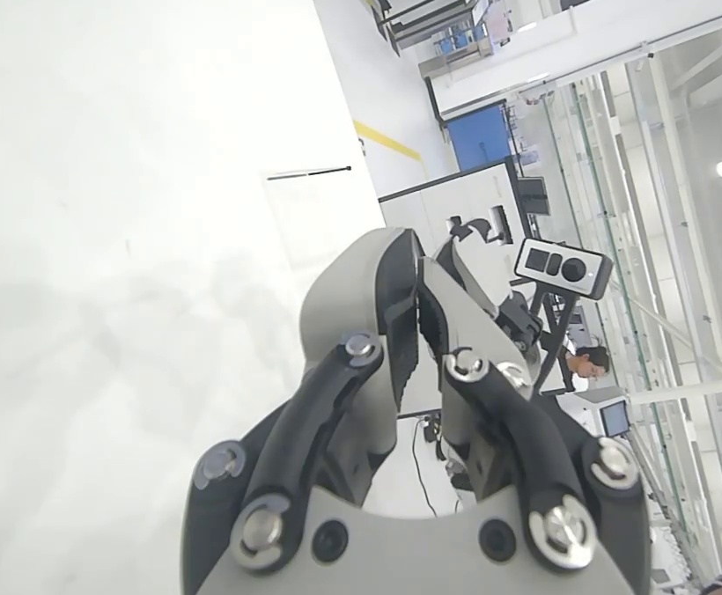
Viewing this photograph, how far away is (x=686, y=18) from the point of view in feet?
7.59

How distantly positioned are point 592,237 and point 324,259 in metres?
5.21

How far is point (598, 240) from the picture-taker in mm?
4597

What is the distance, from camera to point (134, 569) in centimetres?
20.1

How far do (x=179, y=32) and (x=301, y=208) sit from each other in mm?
164

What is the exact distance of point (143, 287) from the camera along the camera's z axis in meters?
0.23

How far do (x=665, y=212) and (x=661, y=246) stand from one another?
48.0cm

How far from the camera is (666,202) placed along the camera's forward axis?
3.92 metres

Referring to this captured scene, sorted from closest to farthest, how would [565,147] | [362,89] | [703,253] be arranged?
1. [362,89]
2. [703,253]
3. [565,147]

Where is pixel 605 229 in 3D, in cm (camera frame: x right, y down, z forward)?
(308.0, -85.3, 453.2)

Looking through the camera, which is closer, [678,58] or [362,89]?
[362,89]

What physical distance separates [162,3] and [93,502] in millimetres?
307

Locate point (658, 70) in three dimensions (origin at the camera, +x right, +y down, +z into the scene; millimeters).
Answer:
(3206, -2451, 3640)

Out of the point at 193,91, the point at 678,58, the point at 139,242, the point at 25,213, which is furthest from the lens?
the point at 678,58

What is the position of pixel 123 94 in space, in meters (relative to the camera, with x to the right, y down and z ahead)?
(-0.137, -0.120, 0.241)

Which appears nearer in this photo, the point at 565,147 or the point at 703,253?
the point at 703,253

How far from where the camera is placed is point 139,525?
0.21 meters

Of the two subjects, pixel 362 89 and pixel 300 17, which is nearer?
pixel 300 17

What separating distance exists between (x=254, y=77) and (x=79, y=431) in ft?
1.02

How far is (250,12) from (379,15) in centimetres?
337.6

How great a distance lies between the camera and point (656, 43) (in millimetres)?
2518

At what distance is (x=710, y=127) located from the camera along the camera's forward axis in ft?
10.76

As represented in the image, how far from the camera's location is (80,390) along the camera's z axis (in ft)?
0.64
